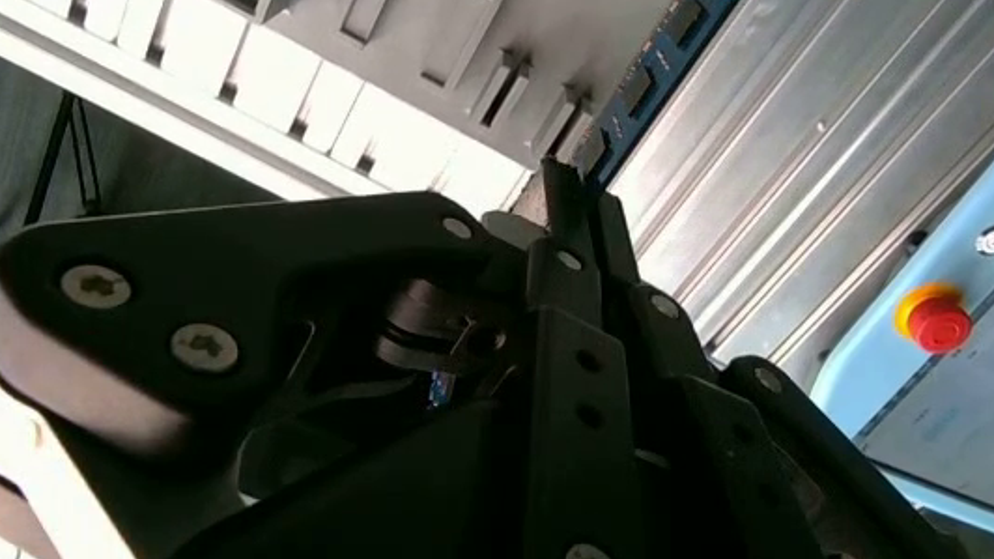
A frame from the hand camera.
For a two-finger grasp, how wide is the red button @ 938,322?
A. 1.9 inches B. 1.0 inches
B. 1.0 inches
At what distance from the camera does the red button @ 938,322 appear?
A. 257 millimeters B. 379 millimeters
B. 379 millimeters
